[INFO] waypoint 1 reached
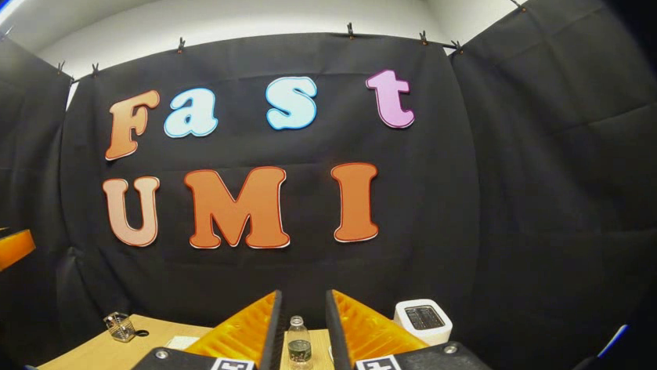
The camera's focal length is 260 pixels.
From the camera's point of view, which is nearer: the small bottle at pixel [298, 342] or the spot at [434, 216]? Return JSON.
{"result": "small bottle at pixel [298, 342]"}
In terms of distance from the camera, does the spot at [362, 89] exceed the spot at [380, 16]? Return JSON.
{"result": false}
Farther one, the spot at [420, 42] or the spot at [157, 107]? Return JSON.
{"result": "spot at [420, 42]"}
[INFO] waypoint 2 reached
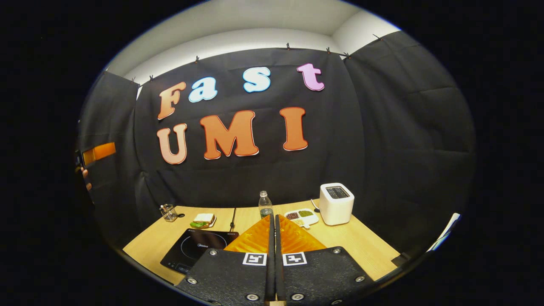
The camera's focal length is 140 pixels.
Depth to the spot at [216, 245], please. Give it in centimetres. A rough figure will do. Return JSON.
{"result_cm": 38}
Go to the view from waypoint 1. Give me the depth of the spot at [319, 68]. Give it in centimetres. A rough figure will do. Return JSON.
{"result_cm": 89}
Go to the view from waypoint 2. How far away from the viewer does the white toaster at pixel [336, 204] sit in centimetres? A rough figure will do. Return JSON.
{"result_cm": 46}
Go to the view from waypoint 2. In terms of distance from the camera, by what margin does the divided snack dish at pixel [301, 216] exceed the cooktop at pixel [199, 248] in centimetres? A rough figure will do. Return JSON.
{"result_cm": 25}
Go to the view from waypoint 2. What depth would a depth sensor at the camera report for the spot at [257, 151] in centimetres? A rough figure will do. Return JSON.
{"result_cm": 80}
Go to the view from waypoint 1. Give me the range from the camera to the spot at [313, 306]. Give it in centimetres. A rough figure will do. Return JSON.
{"result_cm": 79}
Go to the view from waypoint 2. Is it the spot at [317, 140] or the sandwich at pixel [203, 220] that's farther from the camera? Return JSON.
{"result": "spot at [317, 140]"}
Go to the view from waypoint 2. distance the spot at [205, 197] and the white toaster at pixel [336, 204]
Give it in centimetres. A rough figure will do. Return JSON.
{"result_cm": 78}
